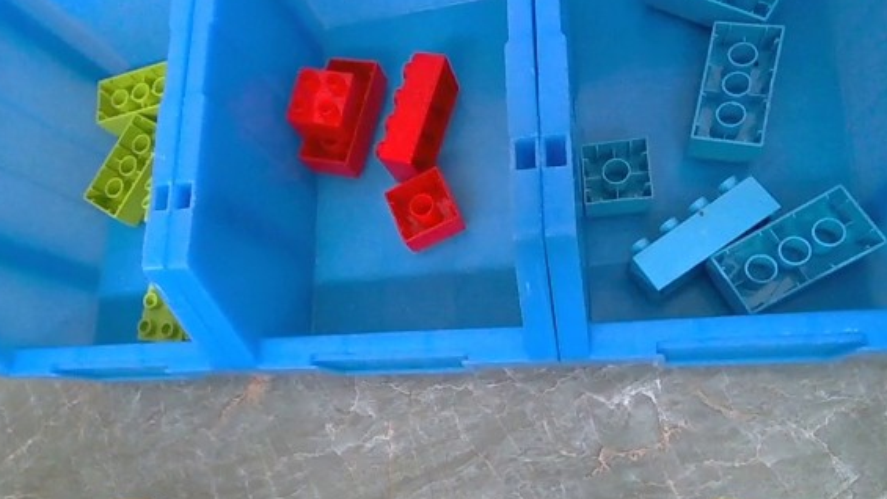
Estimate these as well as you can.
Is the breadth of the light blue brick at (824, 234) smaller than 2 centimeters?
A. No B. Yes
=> A.
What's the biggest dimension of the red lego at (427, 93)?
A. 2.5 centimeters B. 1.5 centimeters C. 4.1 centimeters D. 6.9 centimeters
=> D.
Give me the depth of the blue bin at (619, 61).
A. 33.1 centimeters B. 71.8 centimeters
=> A.
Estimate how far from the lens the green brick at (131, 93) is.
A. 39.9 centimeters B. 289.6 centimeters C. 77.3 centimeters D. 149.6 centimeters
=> A.
